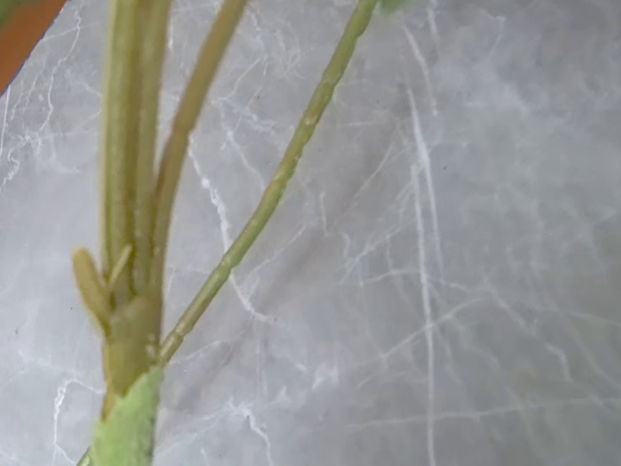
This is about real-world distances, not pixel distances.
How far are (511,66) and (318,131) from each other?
56mm

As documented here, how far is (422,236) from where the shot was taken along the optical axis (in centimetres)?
18.9

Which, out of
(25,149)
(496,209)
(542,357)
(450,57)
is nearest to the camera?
(542,357)

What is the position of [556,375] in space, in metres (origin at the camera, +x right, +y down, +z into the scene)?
(0.055, 0.034, 0.163)

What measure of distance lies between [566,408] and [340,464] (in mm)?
53

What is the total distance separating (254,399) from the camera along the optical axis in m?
0.178

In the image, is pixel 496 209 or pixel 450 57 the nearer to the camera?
pixel 496 209

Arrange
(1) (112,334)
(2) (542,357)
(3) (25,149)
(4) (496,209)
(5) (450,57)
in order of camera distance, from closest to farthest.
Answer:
(1) (112,334), (2) (542,357), (4) (496,209), (5) (450,57), (3) (25,149)

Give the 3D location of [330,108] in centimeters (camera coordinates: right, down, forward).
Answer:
(0.3, -3.9, 22.1)

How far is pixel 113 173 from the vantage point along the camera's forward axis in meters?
0.065

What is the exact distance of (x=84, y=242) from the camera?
0.228 m

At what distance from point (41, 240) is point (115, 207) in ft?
0.640

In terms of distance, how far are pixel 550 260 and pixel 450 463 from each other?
0.182 ft

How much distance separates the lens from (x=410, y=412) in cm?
16.6

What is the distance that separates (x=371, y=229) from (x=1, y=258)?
16.1 centimetres

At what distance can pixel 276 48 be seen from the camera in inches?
9.51

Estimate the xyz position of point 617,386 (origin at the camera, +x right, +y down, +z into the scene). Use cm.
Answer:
(6.6, 3.4, 15.9)

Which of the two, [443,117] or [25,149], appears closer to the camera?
[443,117]

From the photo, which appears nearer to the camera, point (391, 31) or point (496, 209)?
point (496, 209)

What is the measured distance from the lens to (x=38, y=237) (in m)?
0.237

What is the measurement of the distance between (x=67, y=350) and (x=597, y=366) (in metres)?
0.162

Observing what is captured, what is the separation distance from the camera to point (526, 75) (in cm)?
20.4

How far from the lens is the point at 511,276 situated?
6.97 inches
